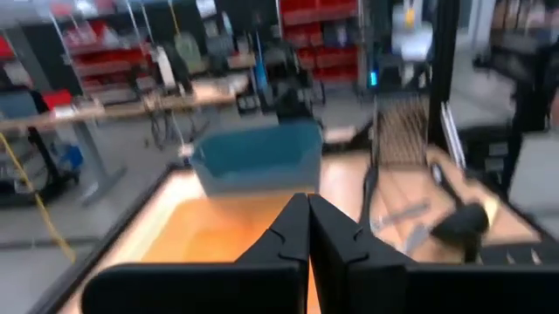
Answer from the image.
Does pixel x=140, y=234 lie beyond 90 cm of the camera?
No
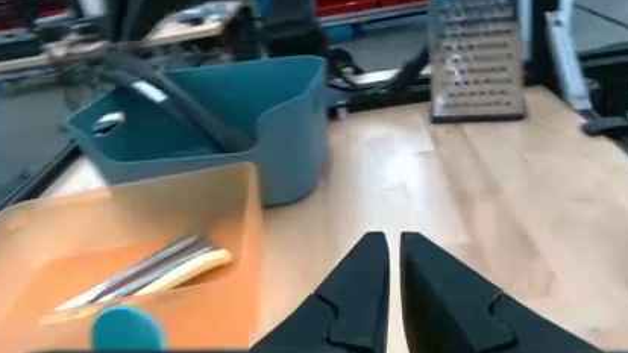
Does pixel x=507, y=2 lie beyond 150 cm of the camera?
No
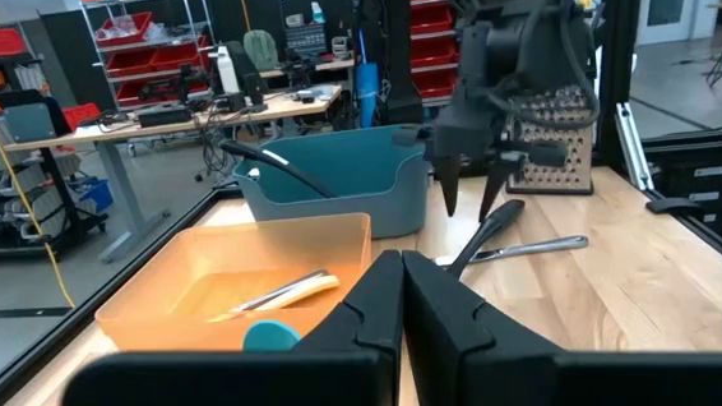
Does pixel x=619, y=243 lie beyond 29 cm of the camera?
Yes
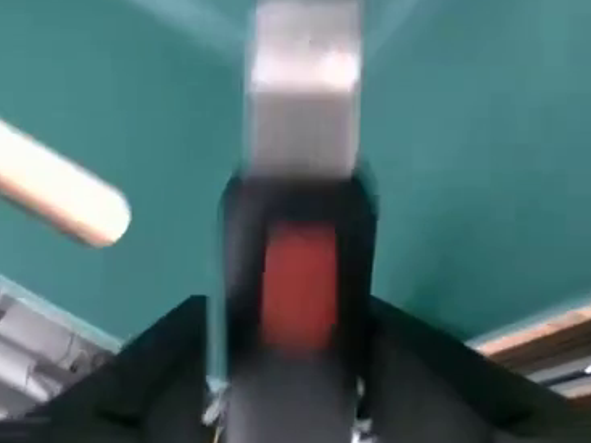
Does pixel x=229, y=82 lie beyond 40 cm of the camera?
No
